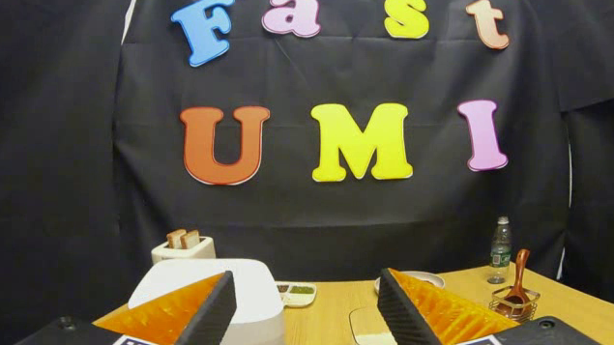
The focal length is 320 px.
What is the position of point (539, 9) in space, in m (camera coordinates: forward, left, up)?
(0.939, -1.099, 0.839)

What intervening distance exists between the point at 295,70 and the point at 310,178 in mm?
432

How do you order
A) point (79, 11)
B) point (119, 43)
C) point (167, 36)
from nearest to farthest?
point (79, 11) < point (119, 43) < point (167, 36)

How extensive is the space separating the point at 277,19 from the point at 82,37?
2.379 ft

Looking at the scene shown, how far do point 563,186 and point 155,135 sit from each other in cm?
158.5

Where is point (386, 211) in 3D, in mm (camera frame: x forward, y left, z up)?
(1000, -263, -151)

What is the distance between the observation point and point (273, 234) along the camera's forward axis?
39.18 inches

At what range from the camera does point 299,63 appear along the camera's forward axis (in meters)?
1.023

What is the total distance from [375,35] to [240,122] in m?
0.613

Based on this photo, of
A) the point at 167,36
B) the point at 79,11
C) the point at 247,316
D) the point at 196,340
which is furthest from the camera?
the point at 167,36

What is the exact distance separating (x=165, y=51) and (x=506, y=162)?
1.357 metres

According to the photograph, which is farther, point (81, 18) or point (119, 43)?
point (119, 43)

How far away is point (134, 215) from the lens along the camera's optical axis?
962 mm

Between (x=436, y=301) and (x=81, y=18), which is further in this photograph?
(x=81, y=18)

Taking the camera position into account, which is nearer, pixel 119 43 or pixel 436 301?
pixel 436 301

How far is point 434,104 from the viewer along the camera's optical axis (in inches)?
39.70

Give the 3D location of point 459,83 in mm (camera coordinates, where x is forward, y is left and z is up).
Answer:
(995, -567, 363)

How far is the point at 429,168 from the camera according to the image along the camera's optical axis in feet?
3.277

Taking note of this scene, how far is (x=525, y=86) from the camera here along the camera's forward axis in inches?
38.43

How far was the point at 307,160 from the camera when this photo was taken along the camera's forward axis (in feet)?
3.342

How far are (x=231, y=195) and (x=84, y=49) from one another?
768 millimetres

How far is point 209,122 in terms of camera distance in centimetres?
100.5

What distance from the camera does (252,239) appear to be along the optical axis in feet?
3.251
